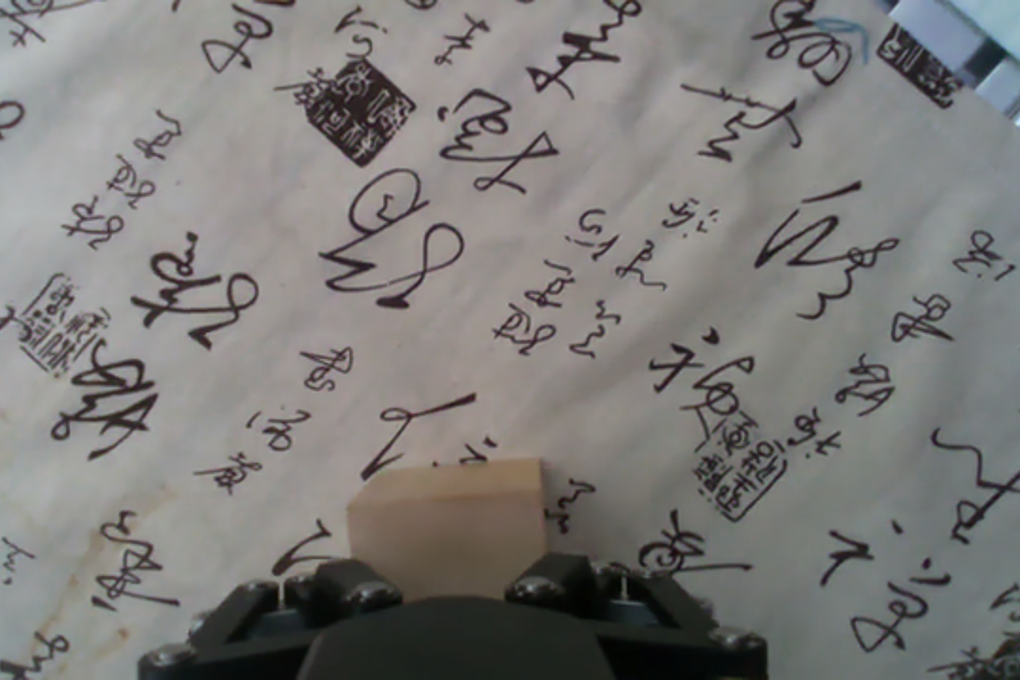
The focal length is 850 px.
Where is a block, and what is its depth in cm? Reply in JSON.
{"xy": [448, 529], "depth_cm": 22.5}
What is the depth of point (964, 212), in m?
0.290
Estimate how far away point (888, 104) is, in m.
0.291
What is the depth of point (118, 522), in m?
0.314
